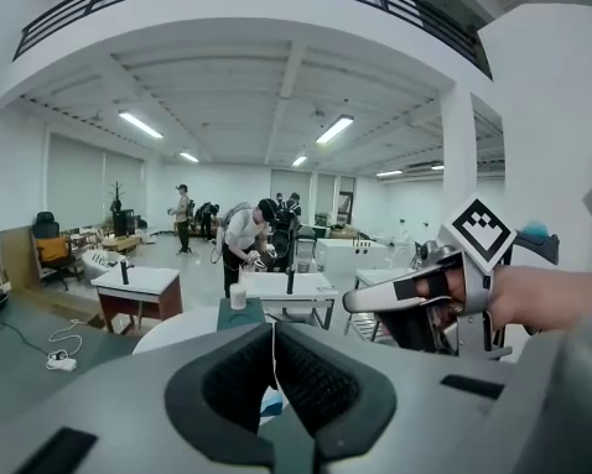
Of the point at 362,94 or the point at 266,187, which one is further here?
the point at 266,187

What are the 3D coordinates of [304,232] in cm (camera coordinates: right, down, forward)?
(23.0, -14.1, 531.1)

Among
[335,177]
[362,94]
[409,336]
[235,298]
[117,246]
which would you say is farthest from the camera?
[335,177]

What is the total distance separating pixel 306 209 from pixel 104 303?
5290 millimetres

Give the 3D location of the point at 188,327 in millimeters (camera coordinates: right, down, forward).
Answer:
(-372, 326, 565)

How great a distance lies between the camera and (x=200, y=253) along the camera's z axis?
14.511 feet

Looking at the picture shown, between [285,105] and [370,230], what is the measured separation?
4.758 meters

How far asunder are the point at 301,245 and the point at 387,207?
3.096m

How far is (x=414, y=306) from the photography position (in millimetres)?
176

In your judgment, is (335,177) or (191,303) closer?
(191,303)

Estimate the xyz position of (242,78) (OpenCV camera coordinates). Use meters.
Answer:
(-0.648, -2.073, 1.931)

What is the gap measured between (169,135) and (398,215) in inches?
272.63

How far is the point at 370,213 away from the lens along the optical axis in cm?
593.8

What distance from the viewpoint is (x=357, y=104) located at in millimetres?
2604

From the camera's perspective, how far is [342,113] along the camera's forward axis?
297.5 centimetres

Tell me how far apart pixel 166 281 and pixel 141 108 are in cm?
309.3

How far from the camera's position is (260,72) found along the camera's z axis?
6.012 feet

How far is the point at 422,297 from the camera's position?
175mm

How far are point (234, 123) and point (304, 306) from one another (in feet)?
12.284

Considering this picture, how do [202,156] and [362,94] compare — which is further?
[202,156]

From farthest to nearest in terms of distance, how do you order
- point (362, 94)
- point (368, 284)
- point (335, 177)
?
point (335, 177) → point (362, 94) → point (368, 284)

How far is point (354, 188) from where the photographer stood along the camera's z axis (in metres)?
5.844

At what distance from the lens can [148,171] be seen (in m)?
4.491
